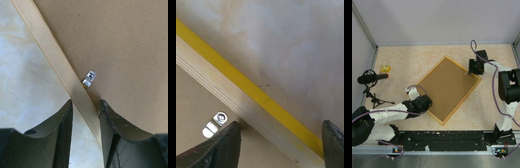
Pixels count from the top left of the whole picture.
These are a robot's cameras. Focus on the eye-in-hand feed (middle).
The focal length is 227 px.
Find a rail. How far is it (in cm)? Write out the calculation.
Position in the image: (186, 56)
Opposite edges: (195, 79), (217, 52)
Size in the image = sqrt((217 - 195)^2 + (79 - 52)^2) = 35 px
Actual size ≈ 2.2 cm
Depth = focal length * actual size / size in the image = 227 * 2.2 / 35 = 14.3 cm
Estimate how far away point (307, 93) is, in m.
0.147
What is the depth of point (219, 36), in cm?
14.4
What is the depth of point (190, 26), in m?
0.145
